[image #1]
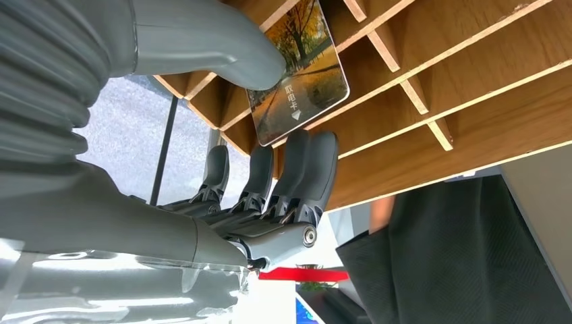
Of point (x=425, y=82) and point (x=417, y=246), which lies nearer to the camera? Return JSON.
{"result": "point (x=425, y=82)"}
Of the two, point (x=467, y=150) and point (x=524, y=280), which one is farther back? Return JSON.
{"result": "point (x=524, y=280)"}
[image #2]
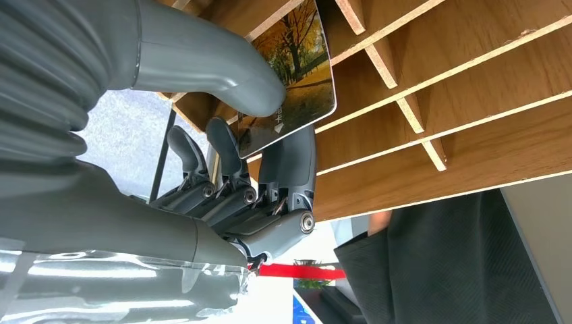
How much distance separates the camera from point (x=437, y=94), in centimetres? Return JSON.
{"result_cm": 13.1}
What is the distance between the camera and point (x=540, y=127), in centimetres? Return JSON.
{"result_cm": 12.1}
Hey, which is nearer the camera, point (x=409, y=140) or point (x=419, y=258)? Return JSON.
{"result": "point (x=409, y=140)"}
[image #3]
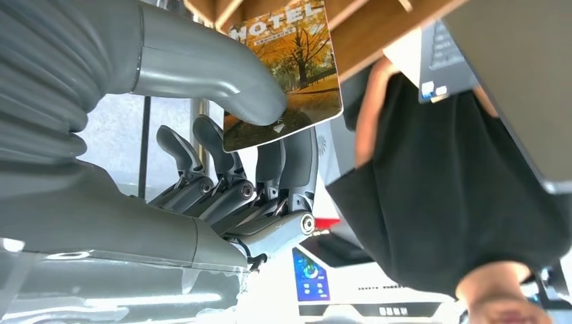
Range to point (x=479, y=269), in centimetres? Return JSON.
{"result_cm": 59.2}
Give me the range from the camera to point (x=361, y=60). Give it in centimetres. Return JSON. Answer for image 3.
{"result_cm": 19.7}
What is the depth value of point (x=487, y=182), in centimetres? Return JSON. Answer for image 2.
{"result_cm": 12.9}
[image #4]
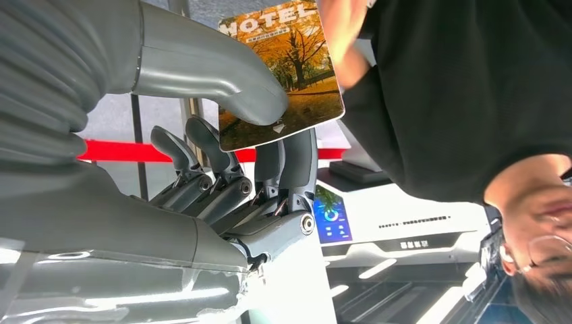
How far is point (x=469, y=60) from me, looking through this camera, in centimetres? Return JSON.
{"result_cm": 53.8}
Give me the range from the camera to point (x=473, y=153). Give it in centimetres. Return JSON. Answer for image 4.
{"result_cm": 53.9}
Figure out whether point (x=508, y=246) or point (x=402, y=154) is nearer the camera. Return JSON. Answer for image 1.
{"result": "point (x=402, y=154)"}
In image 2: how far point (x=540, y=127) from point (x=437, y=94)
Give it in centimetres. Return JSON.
{"result_cm": 4.3}
